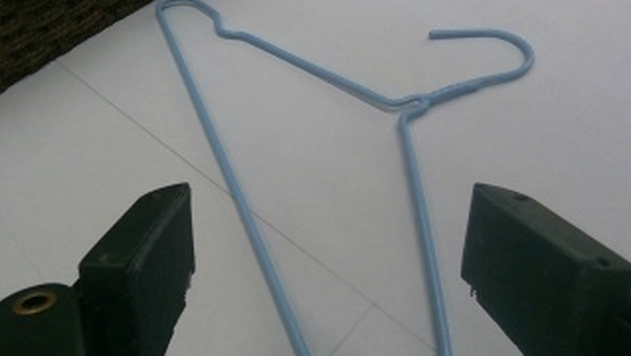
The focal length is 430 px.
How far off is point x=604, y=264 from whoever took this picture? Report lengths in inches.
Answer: Point x=604, y=264 has a depth from the camera of 2.8 in.
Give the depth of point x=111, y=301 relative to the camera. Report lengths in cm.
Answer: Point x=111, y=301 sits 6.6 cm from the camera.
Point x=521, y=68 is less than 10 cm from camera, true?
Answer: no
